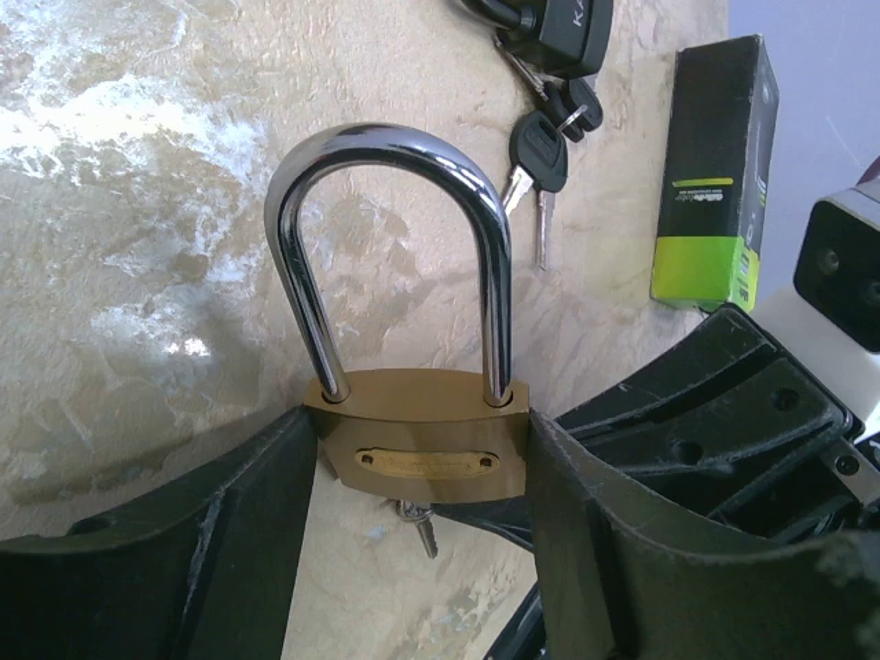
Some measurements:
The width of the brass padlock at (407, 433) is five centimetres.
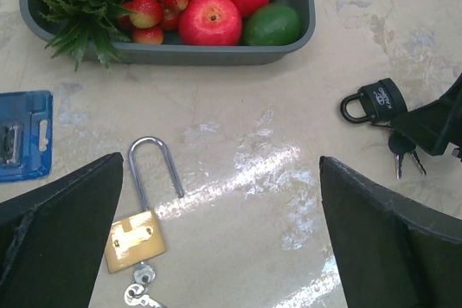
The width of the black padlock at (381, 99) is five centimetres.
